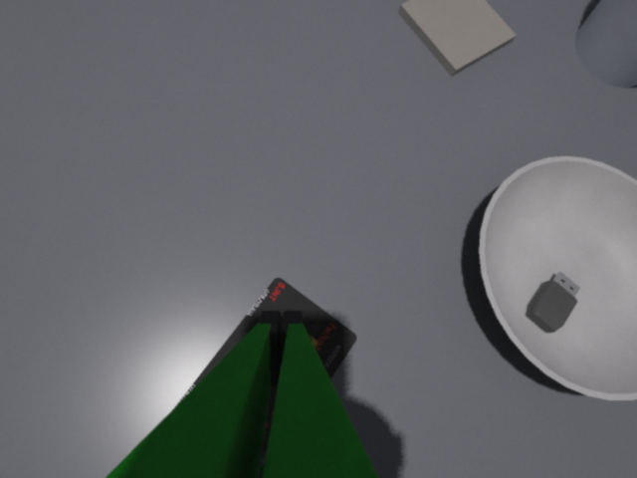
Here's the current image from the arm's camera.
Operator: Give the depth of the plug at (553, 303) relative to the camera. Measure in metres.
Robot: 0.239m
Operator: From the camera, how far is the tile at (457, 30), in metres?
Robot: 0.297m
Operator: Using depth, how far is the bowl at (578, 243) from the plug at (553, 303), in metres?
Robot: 0.051m
Operator: Depth reading at the bowl at (578, 243), in metres?
Robot: 0.265m
Operator: Report the depth value at the surface at (408, 253). Measure in metres.
Robot: 0.250m
Operator: How far is the surface at (118, 277) to the tile at (457, 30), in metres?
Robot: 0.264m
